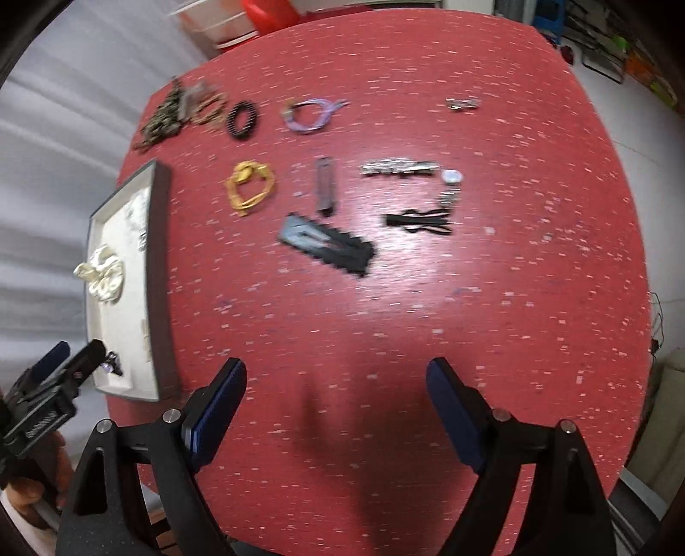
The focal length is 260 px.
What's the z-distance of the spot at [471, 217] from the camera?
18.3 cm
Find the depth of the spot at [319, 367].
20.5 cm
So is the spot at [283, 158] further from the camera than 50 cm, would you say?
Nope
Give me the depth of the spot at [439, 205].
19.1 cm
